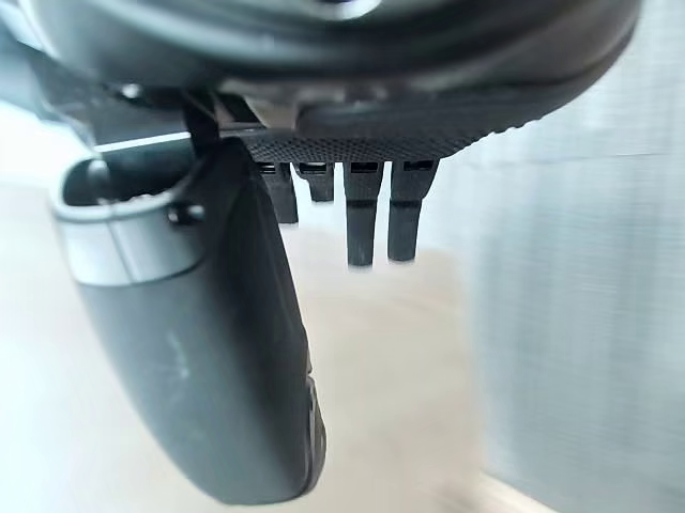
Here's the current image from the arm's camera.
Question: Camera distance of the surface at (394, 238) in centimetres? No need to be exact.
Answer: approx. 16 cm

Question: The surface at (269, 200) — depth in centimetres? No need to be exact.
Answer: approx. 6 cm

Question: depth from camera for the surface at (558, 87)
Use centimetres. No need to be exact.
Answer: approx. 5 cm

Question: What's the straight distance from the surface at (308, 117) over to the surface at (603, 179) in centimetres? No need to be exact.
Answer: approx. 61 cm

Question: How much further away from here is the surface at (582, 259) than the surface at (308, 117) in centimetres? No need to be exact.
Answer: approx. 47 cm

